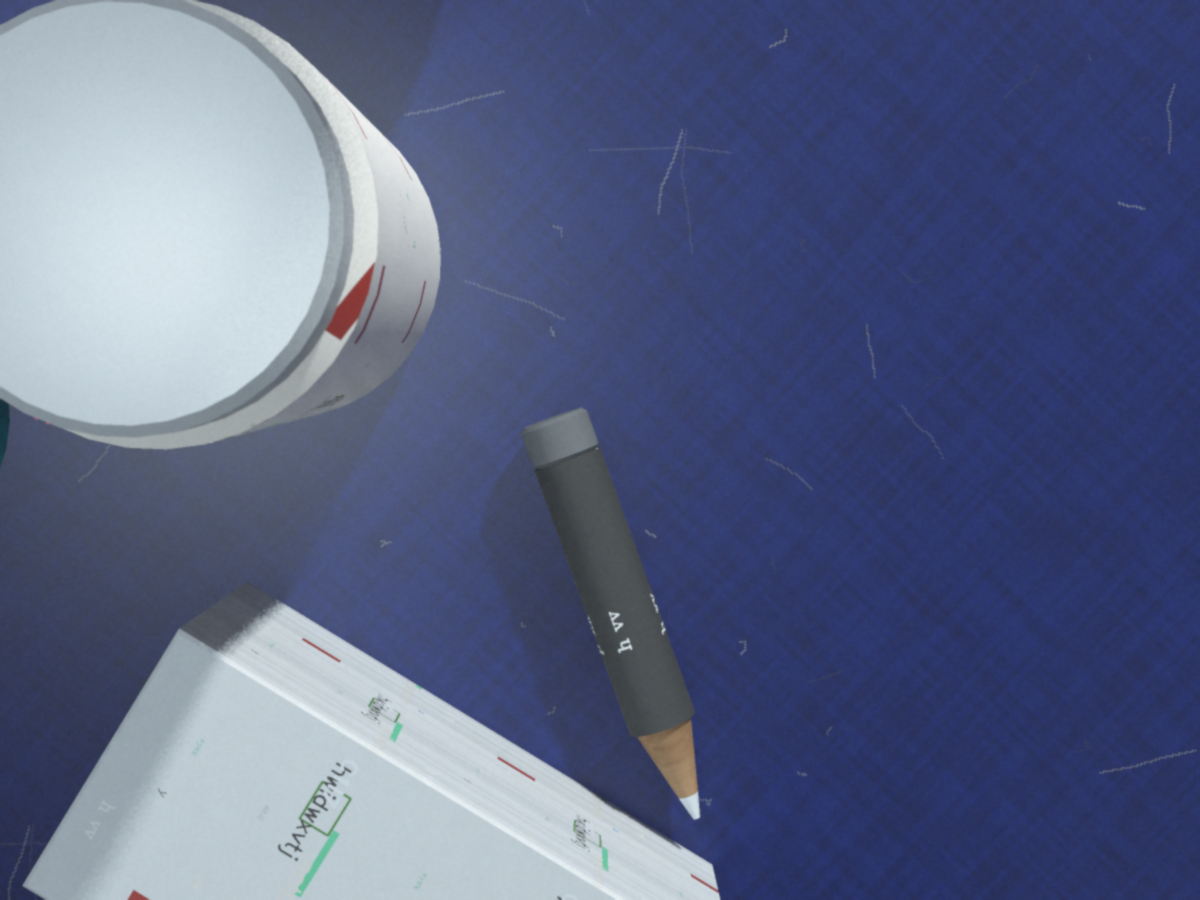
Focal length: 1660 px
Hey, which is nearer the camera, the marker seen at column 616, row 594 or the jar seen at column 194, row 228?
the jar
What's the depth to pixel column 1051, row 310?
~16 inches
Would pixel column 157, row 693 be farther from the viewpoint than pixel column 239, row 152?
yes
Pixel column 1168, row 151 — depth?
~16 inches
